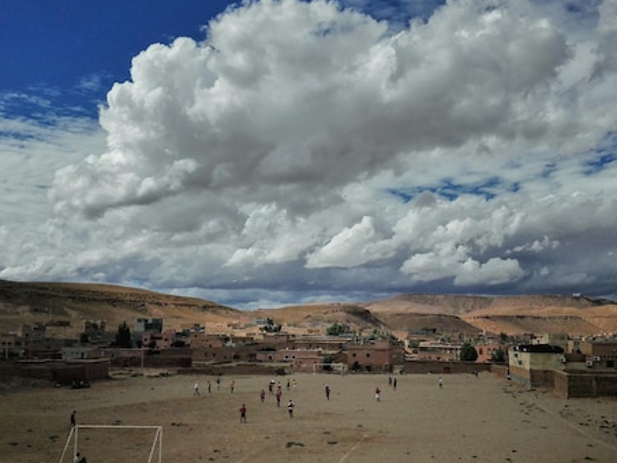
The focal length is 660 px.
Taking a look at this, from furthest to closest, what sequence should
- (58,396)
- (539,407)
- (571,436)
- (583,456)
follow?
(58,396), (539,407), (571,436), (583,456)

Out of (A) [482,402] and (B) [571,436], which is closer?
(B) [571,436]

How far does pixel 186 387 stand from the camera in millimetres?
68902

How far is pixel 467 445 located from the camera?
34044 mm

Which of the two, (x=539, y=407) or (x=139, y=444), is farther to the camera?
(x=539, y=407)

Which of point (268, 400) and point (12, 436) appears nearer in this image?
point (12, 436)

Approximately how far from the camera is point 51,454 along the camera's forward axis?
33.3m

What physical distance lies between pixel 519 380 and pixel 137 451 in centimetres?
4682

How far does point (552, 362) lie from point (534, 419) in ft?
80.3

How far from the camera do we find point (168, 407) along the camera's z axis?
5120cm

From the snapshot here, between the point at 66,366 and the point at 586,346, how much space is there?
5506 centimetres

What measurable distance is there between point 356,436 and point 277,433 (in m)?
4.83

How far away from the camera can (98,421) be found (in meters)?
43.7

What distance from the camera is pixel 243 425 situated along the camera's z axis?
42.5 m

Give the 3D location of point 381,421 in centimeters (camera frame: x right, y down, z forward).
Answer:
(480, 1248, 4329)

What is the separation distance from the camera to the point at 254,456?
3236 centimetres

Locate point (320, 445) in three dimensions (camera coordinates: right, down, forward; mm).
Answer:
(620, 11313, 34810)

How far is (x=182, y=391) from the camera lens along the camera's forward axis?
64.5 meters

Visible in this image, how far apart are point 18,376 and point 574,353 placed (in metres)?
58.4

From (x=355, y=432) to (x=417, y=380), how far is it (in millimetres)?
38752

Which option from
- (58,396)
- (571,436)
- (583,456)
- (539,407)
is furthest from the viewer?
(58,396)

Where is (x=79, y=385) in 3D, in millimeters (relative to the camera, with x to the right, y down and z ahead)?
(-22700, 15367, 66268)

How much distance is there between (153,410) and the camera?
1938 inches
